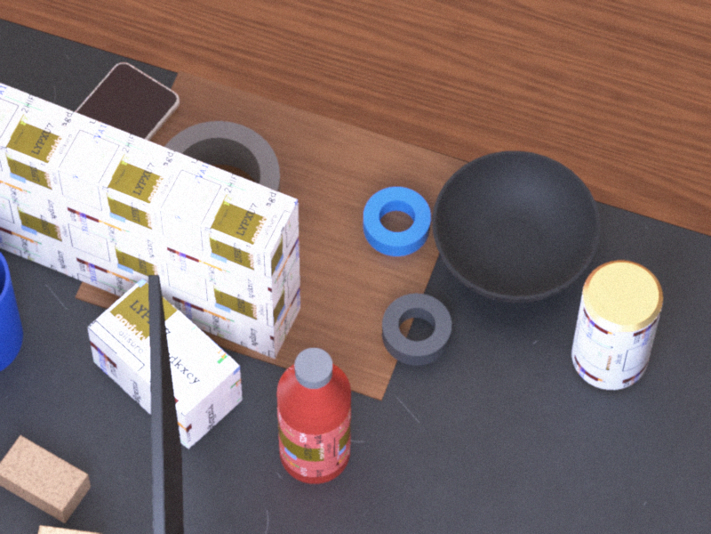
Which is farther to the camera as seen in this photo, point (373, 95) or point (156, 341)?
point (373, 95)

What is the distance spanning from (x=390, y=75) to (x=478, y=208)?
981 mm

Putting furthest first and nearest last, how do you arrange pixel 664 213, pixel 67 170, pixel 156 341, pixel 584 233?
1. pixel 664 213
2. pixel 584 233
3. pixel 67 170
4. pixel 156 341

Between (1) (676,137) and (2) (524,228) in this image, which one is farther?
(1) (676,137)

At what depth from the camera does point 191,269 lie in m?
2.22

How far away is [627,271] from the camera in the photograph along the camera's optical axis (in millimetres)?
2211

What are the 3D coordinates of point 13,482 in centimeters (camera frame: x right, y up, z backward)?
(-28.4, -17.9, -222.2)

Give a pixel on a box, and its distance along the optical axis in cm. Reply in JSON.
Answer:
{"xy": [43, 479], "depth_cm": 222.3}

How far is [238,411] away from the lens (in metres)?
2.28

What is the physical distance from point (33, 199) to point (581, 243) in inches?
18.82

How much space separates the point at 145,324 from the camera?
2239mm

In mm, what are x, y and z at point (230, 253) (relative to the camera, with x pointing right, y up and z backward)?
(-101, 11, -2159)

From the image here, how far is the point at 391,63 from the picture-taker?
10.928 ft

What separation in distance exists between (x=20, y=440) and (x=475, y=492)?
38.3 cm

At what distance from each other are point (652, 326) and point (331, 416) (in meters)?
0.28

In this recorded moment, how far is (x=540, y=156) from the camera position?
2343 mm

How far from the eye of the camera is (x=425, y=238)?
2.35 metres

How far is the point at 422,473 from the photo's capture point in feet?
7.41
